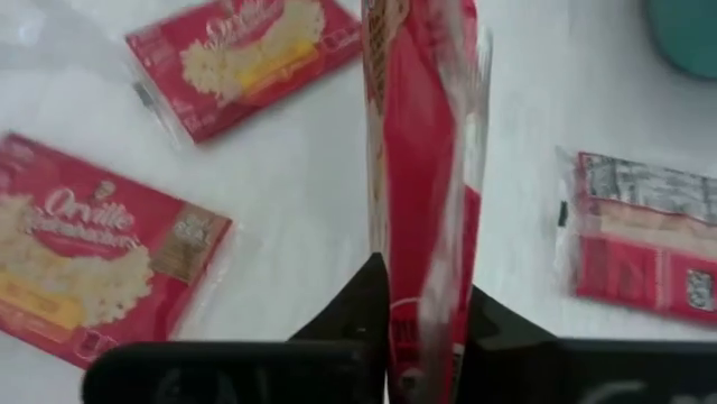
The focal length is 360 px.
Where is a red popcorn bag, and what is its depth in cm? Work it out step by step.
Location: (108, 245)
Edge pixels: (48, 352), (118, 175)
Size in the image = √((118 − 48)² + (352 − 175)²) = 190 px
True size ≈ 10.3 cm
Depth = focal length × true size / size in the image = 360 × 10.3 / 190 = 19.5 cm
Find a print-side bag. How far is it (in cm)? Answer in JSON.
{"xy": [639, 218], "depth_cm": 23.0}
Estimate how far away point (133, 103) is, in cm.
26.0
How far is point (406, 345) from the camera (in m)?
0.064
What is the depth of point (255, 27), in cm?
27.2
